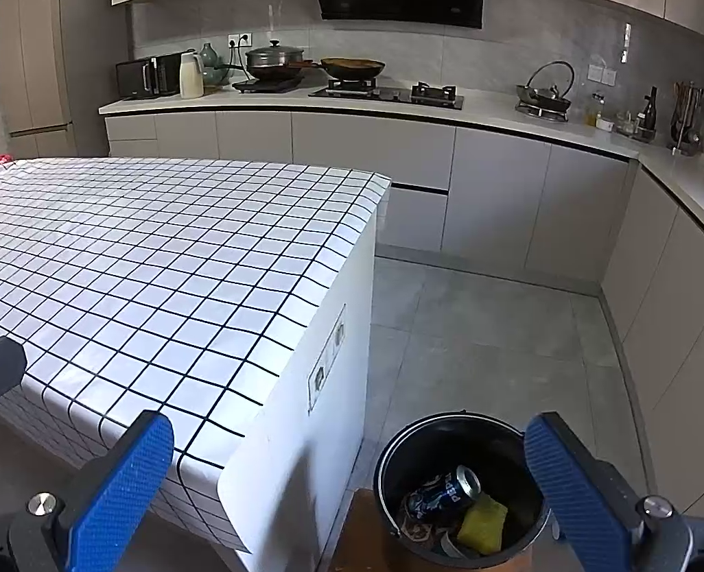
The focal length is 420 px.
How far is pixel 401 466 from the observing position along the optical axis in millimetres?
569

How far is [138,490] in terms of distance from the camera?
8.6 cm

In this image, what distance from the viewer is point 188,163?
34.83 inches

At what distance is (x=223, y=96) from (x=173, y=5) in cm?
101.8

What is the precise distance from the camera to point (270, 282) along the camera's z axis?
0.500 metres

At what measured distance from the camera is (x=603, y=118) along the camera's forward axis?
1780 millimetres

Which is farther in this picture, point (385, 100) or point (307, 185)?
point (385, 100)

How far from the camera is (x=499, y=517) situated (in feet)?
1.756

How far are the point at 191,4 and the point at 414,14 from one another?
1.436 m

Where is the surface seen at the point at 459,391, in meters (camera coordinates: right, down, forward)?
(0.389, 0.383, 1.459)

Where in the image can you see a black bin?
(416,557)

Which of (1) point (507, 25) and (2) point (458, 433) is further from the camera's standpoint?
(1) point (507, 25)

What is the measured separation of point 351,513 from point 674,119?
7.951 ft

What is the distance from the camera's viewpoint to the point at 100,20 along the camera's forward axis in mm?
1950

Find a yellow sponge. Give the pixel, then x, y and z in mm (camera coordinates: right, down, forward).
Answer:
(483, 523), at (194, 347, 526)

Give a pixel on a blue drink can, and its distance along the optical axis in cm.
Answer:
(447,490), 54.6 cm

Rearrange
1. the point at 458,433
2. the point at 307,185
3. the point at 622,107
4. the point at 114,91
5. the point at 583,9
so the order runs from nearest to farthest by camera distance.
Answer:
the point at 458,433, the point at 307,185, the point at 583,9, the point at 622,107, the point at 114,91

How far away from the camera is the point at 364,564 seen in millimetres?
592

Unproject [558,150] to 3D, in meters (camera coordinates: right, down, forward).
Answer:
(0.894, -0.590, 1.607)

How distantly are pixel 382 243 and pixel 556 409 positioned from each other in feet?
3.863
